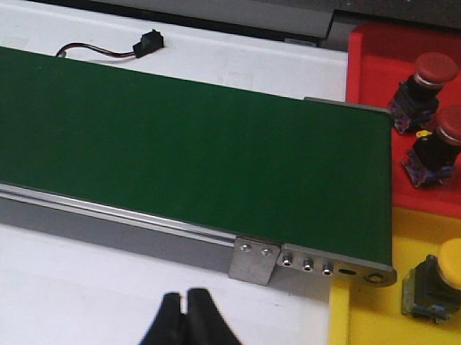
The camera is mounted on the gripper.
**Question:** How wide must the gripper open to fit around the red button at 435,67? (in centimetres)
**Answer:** 3.7cm

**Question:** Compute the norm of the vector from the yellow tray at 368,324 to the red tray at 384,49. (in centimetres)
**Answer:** 33.5cm

